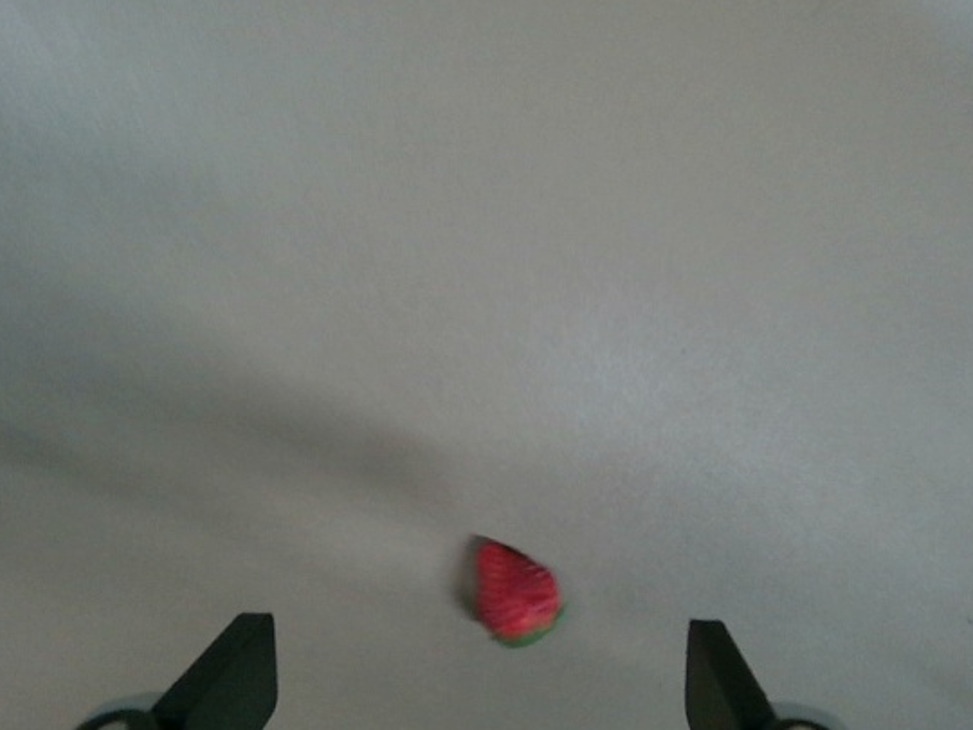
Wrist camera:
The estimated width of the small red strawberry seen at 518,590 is 3 cm.
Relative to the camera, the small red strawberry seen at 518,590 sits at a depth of 26 cm.
